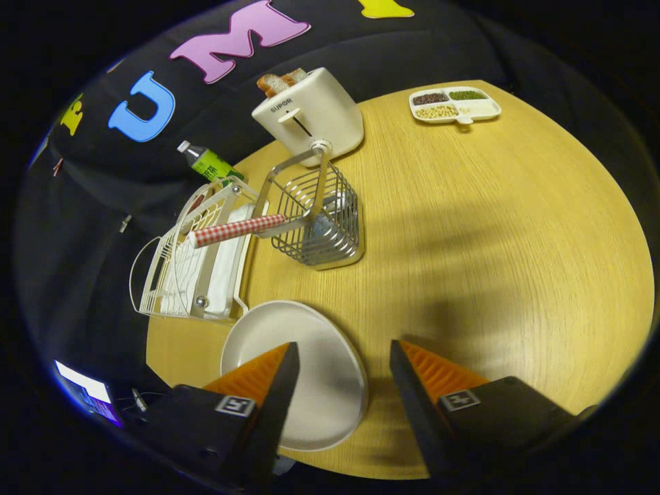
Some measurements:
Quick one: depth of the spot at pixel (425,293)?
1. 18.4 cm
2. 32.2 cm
1
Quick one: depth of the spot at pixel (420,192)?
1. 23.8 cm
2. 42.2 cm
1
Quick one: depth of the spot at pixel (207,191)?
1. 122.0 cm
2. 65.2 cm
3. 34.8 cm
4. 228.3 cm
2
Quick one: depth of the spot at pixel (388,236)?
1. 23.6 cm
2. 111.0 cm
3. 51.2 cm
1
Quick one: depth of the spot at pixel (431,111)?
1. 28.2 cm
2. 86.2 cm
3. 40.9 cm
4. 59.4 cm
1
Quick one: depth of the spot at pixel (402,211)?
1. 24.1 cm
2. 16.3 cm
1
